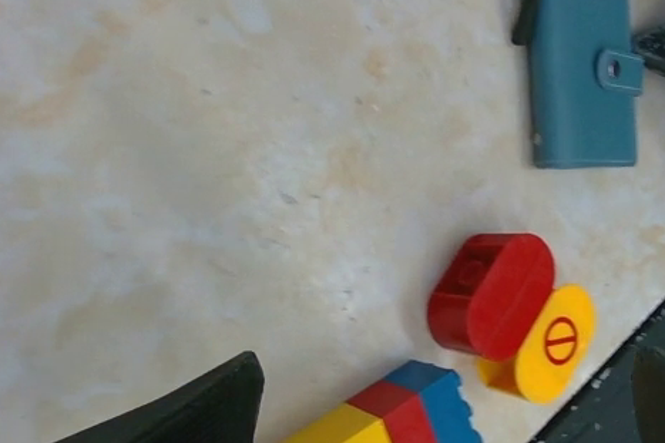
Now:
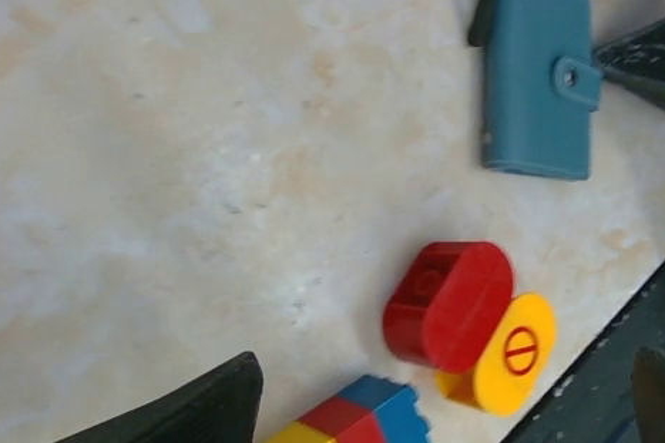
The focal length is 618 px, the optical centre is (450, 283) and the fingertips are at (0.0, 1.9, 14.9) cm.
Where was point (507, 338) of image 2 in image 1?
[548, 328]
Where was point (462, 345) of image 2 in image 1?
[503, 334]
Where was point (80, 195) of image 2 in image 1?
[153, 184]
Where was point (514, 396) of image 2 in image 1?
[554, 385]
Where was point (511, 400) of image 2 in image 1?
[551, 389]
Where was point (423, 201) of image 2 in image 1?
[468, 194]
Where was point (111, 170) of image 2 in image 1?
[181, 161]
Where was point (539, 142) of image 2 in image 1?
[583, 135]
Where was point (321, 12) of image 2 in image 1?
[374, 11]
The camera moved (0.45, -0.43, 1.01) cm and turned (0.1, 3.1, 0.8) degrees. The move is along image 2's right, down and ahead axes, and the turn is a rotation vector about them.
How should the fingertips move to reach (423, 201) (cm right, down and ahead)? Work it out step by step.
Match in image 1: (468, 194)
Lens distortion: small
Without the rotation = (468, 194) rotated by (-0.1, -3.1, -0.8) degrees = (433, 195)
Disparity in x = 433 - 423 = 10 px
Pixels from centre = 433 - 450 = -17 px
Depth = (focal length × move right - pixels from centre × move ahead) / disparity = (618 × 0.45 - (-17) × 1.01) / 10 = (278.1 - (-17.17)) / 10 = 295.27 / 10 = 29.5 cm
Right of the camera = (x - centre x) × depth / focal length = (423 - 450) × 29.5 / 618 = -1.3 cm
Down from the camera = (y - centre y) × depth / focal length = (201 - 283) × 29.5 / 618 = -3.9 cm
Offset = (right, down, depth) - fingertips = (-1.3, -3.9, 29.5) - (0.0, 1.9, 14.9) = (-1.3, -5.8, 14.6) cm
Is that point where the fingertips would close? no
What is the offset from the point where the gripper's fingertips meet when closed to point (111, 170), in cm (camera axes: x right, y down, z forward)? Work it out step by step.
Match in image 1: (181, 161)
Lens distortion: small
Without the rotation = (181, 161) rotated by (-0.1, -3.1, -0.8) degrees = (139, 163)
Disparity in x = 139 - 111 = 28 px
Pixels from centre = 139 - 450 = -311 px
Depth = (focal length × move right - pixels from centre × move ahead) / disparity = (618 × 0.45 - (-311) × 1.01) / 28 = (278.1 - (-314.11)) / 28 = 592.21 / 28 = 21.2 cm
Right of the camera = (x - centre x) × depth / focal length = (111 - 450) × 21.2 / 618 = -11.6 cm
Down from the camera = (y - centre y) × depth / focal length = (170 - 283) × 21.2 / 618 = -3.9 cm
Offset = (right, down, depth) - fingertips = (-11.6, -3.9, 21.2) - (0.0, 1.9, 14.9) = (-11.6, -5.8, 6.3) cm
Is that point where the fingertips would close? no
